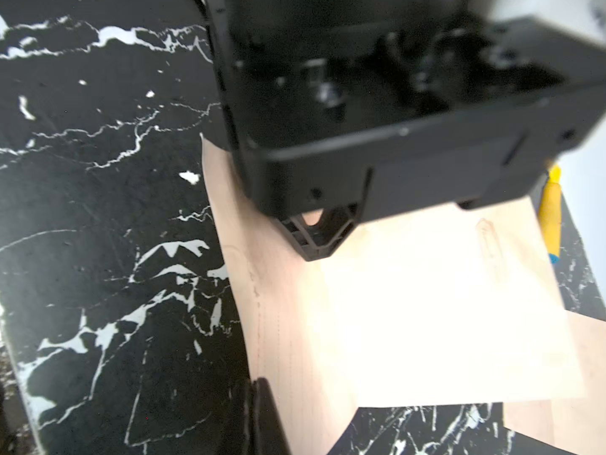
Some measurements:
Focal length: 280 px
(1) how far away is the point at x=198, y=351 from the camera in this shot
Solution: The point at x=198, y=351 sits about 125 mm away.
(2) Distance of the point at x=521, y=443 from the lens?
Solution: The camera is 299 mm from the point at x=521, y=443.
(3) Do you think the point at x=346, y=338 or the point at x=112, y=288 is closer to the camera?
Solution: Should be the point at x=112, y=288.
(4) Quick check: how far is the point at x=521, y=443 from the point at x=112, y=288?
Solution: It's about 375 mm.
(5) Let me know the depth of the point at x=299, y=379.
Solution: It's about 155 mm away.
(6) Is the point at x=125, y=419 nearer than 50 mm to the camera or not? Return a boolean.
Solution: false
(7) Find the depth of the point at x=185, y=231.
Solution: Around 133 mm.
